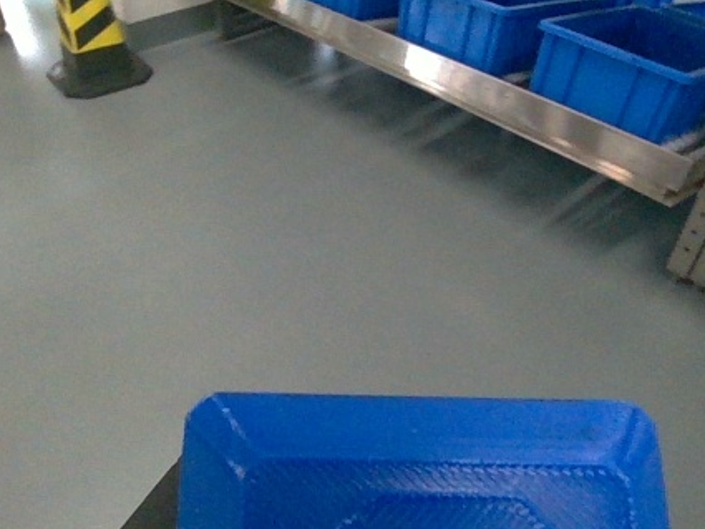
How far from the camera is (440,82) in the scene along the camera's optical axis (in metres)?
1.714

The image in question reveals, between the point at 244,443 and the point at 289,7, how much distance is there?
2146 millimetres

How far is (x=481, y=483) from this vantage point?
0.062 m

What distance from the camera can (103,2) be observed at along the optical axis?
219.3cm

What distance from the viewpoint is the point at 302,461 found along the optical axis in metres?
0.060

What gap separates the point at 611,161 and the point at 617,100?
0.415 feet

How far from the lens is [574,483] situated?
6.2cm

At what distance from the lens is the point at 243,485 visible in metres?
0.059

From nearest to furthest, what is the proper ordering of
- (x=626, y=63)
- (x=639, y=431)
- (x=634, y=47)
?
(x=639, y=431) → (x=626, y=63) → (x=634, y=47)

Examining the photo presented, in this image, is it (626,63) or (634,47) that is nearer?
(626,63)

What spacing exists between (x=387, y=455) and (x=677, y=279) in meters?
1.768

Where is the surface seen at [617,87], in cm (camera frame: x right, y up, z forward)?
(54.9, 36.7, 142.4)

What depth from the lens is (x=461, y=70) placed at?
1653 mm

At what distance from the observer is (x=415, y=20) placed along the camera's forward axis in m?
1.763

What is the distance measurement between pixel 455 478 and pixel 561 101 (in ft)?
5.203

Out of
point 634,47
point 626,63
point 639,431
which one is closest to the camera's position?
point 639,431

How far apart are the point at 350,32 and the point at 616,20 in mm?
685

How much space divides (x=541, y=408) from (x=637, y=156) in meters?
1.470

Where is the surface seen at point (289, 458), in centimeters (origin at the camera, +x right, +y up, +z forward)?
(-0.6, -1.8, 6.0)

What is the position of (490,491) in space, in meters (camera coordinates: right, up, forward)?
(0.013, -0.021, 0.062)

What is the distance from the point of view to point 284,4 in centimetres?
206.6

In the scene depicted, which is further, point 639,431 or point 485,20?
point 485,20
